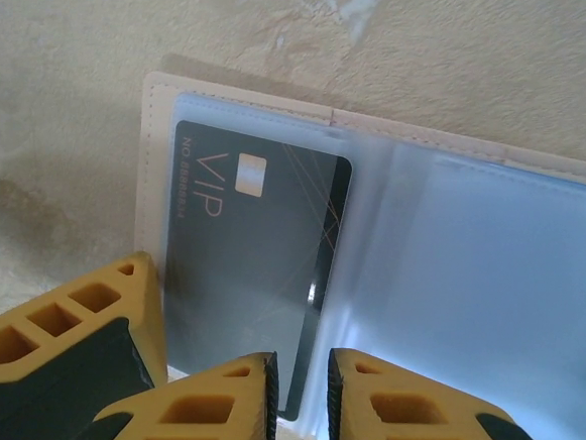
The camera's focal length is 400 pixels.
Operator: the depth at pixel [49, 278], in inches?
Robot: 6.6 in.
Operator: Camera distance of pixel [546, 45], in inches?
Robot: Looks like 3.4 in.
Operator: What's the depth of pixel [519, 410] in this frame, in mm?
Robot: Around 103 mm.
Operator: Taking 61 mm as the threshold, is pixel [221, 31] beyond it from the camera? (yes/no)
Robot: Yes
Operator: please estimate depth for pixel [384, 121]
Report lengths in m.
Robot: That's 0.104 m.
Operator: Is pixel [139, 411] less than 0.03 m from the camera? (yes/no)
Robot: No
